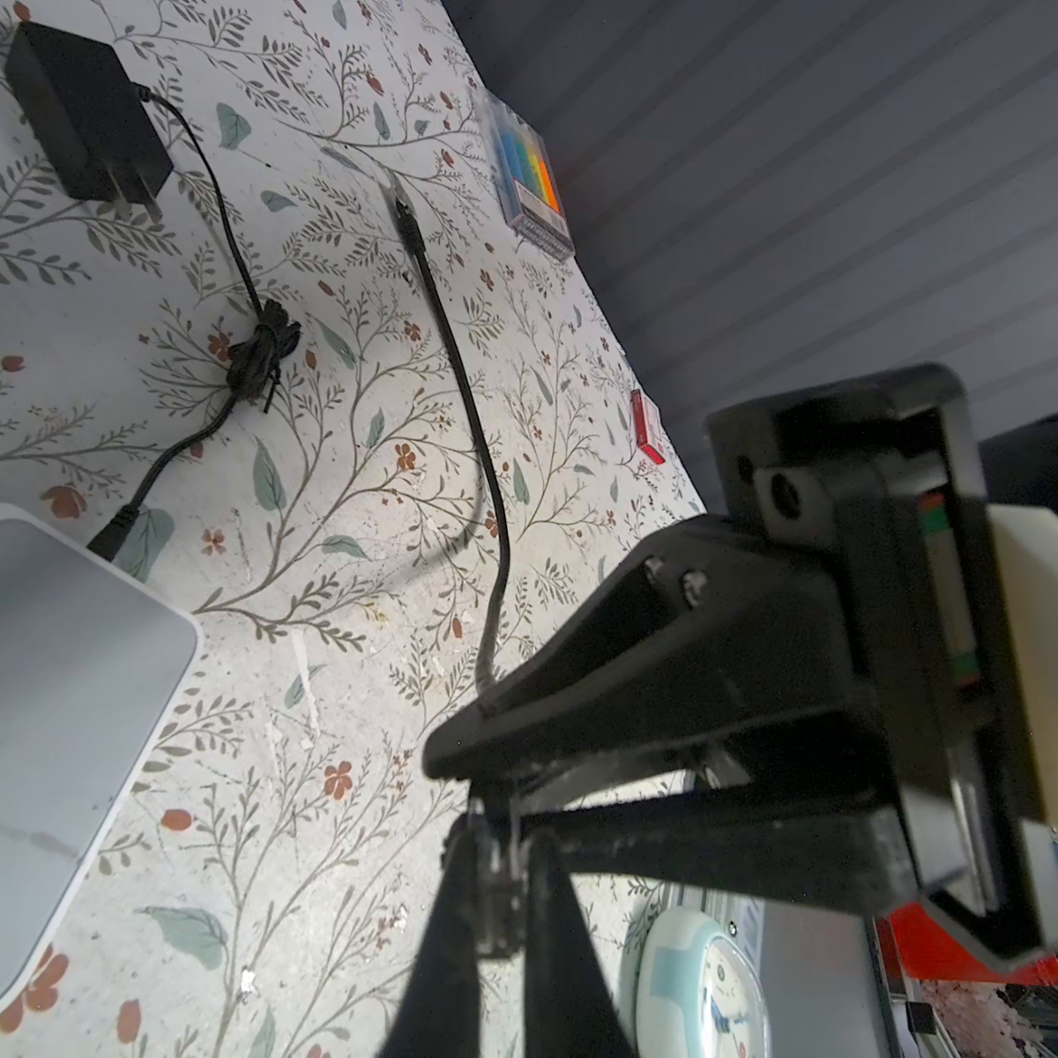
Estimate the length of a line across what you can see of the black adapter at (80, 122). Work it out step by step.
True size ~ 4.2 cm
Edge pixels: (40, 143), (138, 92)
Apparent size = sqrt((138 - 40)**2 + (143 - 92)**2) = 110 px
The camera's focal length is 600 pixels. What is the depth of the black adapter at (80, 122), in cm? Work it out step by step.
Depth = focal length * true size / apparent size = 600 * 4.2 / 110 = 22.9 cm
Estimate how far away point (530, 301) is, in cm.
52.5
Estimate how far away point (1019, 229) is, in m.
0.525
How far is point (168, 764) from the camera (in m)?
0.197
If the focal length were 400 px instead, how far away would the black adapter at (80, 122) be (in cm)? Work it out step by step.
Depth = focal length * true size / apparent size = 400 * 4.2 / 110 = 15.3 cm
